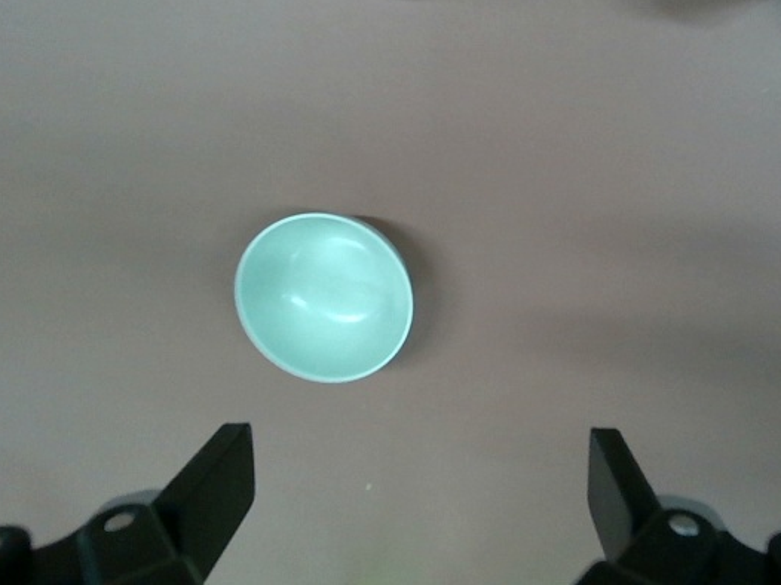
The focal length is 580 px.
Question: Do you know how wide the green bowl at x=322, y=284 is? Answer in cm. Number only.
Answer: 13.6

